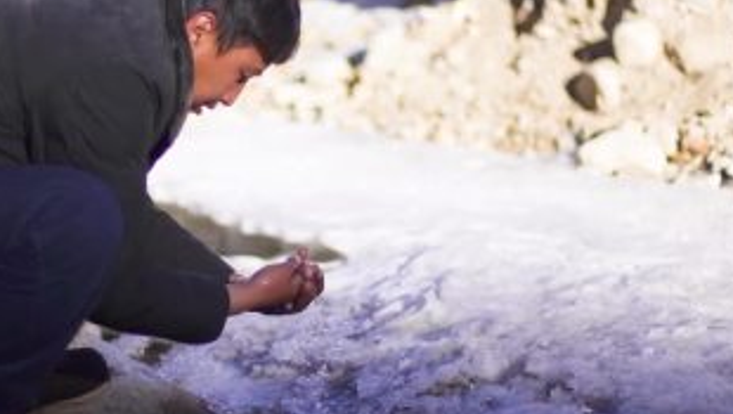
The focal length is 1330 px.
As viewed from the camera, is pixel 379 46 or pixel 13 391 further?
pixel 379 46

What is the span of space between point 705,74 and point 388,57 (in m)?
1.64

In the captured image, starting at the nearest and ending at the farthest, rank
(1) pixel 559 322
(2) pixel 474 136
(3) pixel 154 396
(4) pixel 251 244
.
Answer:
(3) pixel 154 396, (1) pixel 559 322, (4) pixel 251 244, (2) pixel 474 136

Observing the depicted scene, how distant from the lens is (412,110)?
21.6 feet

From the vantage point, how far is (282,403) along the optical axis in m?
3.25

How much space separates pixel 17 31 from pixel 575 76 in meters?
4.32

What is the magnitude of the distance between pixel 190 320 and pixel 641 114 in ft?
12.5

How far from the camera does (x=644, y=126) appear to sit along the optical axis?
5734 mm

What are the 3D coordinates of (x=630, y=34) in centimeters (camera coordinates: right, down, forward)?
(119, -78, 608)

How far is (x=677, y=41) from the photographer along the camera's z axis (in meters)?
6.07

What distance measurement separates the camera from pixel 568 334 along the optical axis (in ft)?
11.7

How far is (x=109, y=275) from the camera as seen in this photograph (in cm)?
231

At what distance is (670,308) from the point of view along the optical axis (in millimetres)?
3760

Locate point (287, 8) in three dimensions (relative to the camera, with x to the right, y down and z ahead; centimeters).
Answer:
(-14, -35, 237)

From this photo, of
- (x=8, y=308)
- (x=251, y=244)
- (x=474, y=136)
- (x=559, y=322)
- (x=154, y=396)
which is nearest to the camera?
(x=8, y=308)

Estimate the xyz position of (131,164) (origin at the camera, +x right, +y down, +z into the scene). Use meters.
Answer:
(-0.41, -0.07, 2.30)

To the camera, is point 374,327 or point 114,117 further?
point 374,327

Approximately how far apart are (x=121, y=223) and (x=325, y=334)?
4.93 feet

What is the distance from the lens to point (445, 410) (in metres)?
3.16

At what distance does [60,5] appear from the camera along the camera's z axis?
7.34 ft

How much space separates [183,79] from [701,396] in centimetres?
150

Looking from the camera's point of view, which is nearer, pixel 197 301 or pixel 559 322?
pixel 197 301

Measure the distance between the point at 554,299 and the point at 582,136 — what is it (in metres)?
2.20
